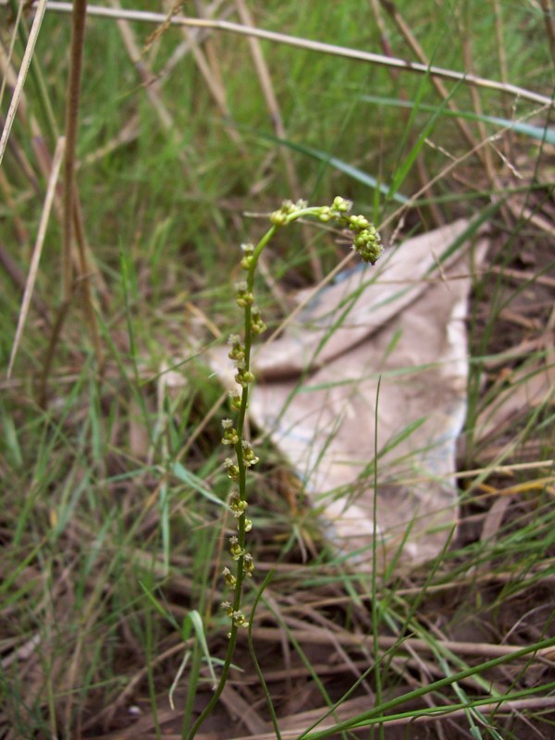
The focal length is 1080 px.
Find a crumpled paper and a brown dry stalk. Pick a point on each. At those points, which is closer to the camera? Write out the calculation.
Crumpled paper: pixel (347, 397), depth ≈ 52.3 cm
Brown dry stalk: pixel (36, 252), depth ≈ 46.1 cm
Compare the depths: 46.1 < 52.3
Closer: brown dry stalk
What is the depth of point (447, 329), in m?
0.546
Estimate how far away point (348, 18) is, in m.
0.659
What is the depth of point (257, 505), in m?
0.503
